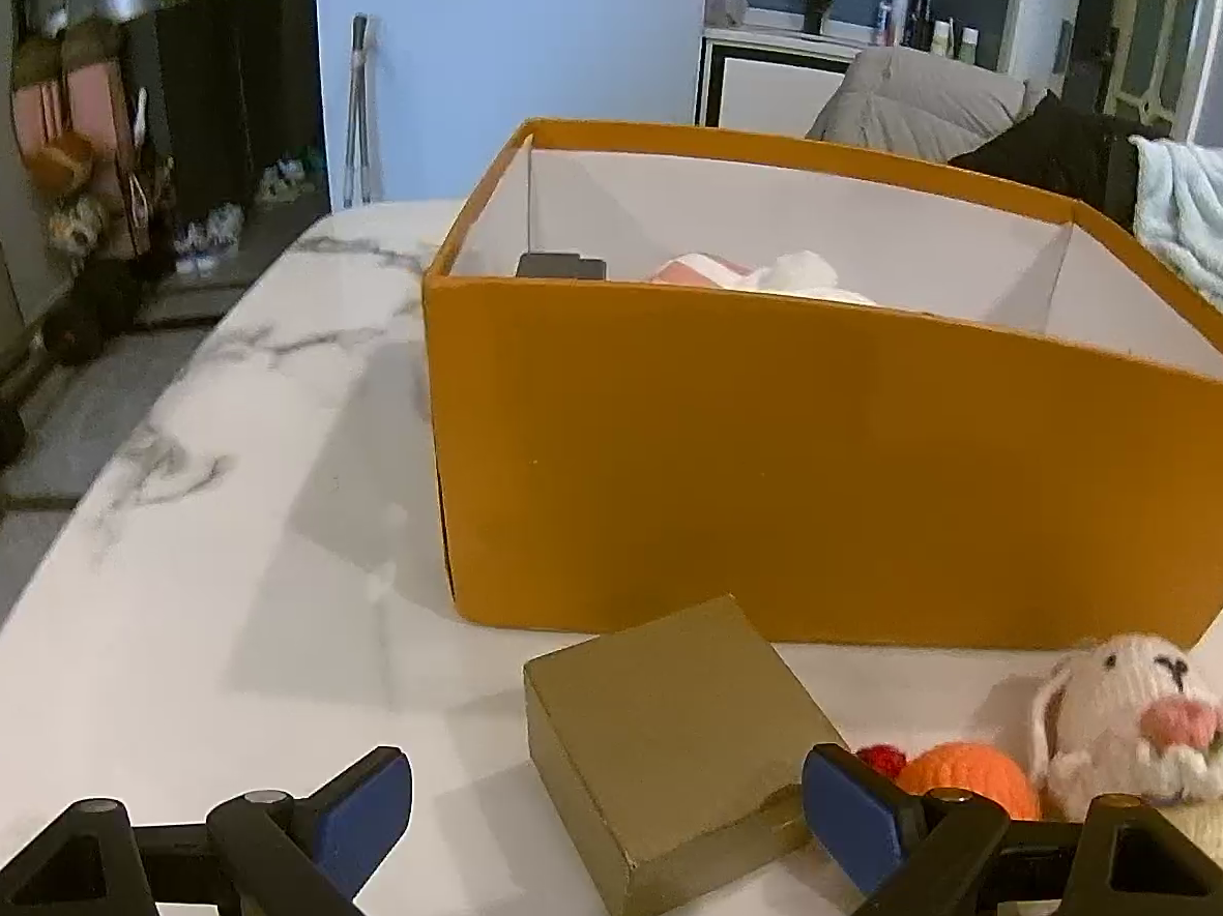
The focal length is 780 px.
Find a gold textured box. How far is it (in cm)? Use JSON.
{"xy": [671, 733], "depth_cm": 16.1}
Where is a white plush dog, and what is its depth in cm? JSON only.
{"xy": [1126, 714], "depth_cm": 15.2}
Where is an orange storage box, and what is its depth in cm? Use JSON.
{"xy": [1039, 448], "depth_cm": 18.0}
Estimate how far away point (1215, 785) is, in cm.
11.9
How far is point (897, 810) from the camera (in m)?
0.099
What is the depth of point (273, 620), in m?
0.226
